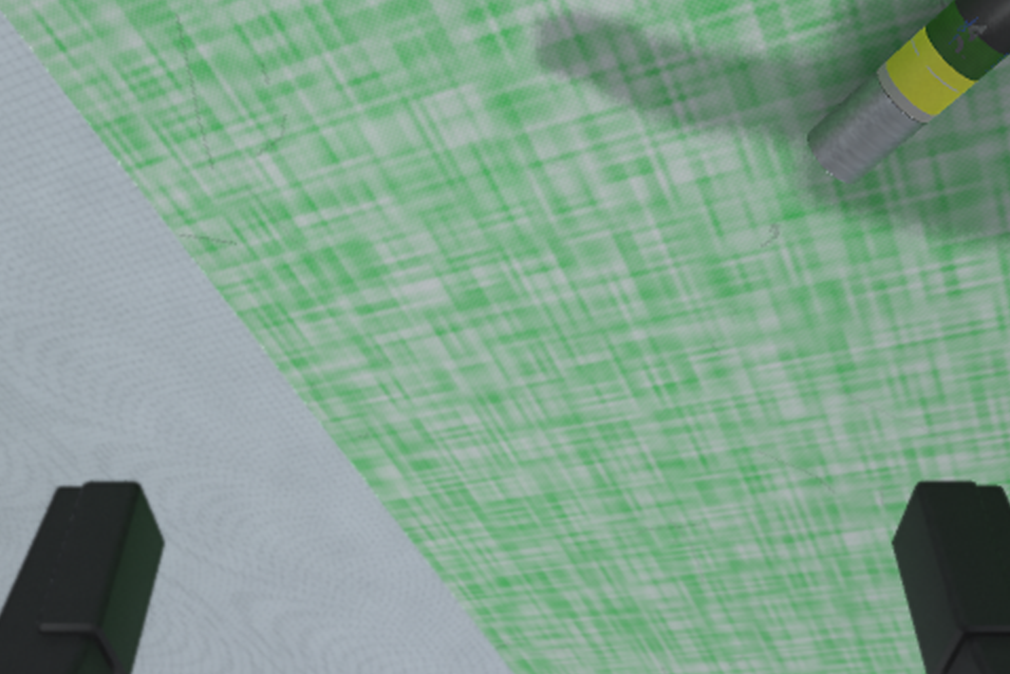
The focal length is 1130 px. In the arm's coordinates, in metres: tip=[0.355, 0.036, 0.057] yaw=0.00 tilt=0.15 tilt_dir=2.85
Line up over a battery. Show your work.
Battery: at (934, 66)
Spot straight below the gripper: (609, 25)
Gap right in the picture ~ 0.061 m
Gap up in the picture ~ 0.004 m
Picture right, in the arm's axes = (cos(yaw), sin(yaw)) = (cos(0.00), sin(0.00)) = (1.000, 0.000)
Picture up, in the arm's axes = (-sin(yaw), cos(yaw)) = (0.000, 1.000)
Move = gap right * picture right + gap up * picture up = 0.061 * (1.000, 0.000) + 0.004 * (0.000, 1.000) = (0.061, 0.004) m
Target = tip + move = (0.355, 0.036) + (0.061, 0.004) = (0.416, 0.040) m
Distance to move = sqrt(0.061**2 + 0.004**2) = 0.061 m
Lined up before the move (within 0.02 m)? 0.061 >= 0.02, so no
